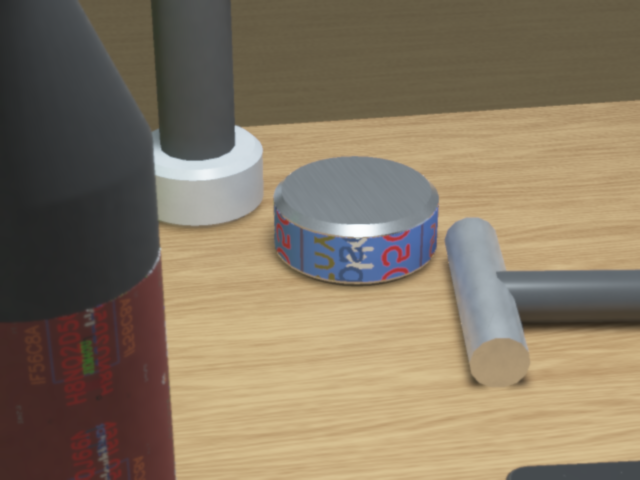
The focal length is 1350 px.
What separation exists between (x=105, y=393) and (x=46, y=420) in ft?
0.06

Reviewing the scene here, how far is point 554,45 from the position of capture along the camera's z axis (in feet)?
10.23

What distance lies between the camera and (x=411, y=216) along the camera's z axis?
66.7 centimetres

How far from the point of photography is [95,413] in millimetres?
394

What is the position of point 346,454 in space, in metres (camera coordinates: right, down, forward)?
(0.011, 0.089, 0.560)

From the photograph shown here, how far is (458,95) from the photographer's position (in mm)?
2867

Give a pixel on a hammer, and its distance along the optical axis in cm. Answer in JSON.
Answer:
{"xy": [523, 300], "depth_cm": 63.0}

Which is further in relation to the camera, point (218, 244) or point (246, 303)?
point (218, 244)

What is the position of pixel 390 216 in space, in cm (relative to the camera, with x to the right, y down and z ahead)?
(3.5, -1.2, 66.6)

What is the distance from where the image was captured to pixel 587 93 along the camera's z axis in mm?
2876

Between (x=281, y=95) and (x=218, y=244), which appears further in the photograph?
(x=281, y=95)

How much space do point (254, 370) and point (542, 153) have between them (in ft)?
0.91

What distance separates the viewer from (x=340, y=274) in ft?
2.19

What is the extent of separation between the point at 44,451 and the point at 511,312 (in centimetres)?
27.4

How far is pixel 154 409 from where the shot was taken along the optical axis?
41.5cm

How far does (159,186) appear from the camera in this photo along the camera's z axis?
71.7cm

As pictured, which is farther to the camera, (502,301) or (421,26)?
(421,26)
